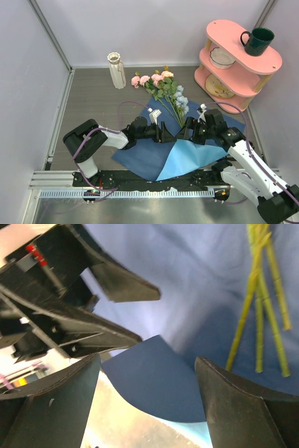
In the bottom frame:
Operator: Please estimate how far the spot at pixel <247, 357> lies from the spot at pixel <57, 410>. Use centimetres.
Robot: 21 centimetres
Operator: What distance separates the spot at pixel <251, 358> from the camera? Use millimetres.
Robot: 216 millimetres
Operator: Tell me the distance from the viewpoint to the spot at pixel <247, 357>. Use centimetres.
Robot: 22 centimetres
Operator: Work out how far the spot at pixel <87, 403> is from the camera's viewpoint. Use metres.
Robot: 0.12 metres
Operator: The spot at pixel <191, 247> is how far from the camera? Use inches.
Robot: 9 inches
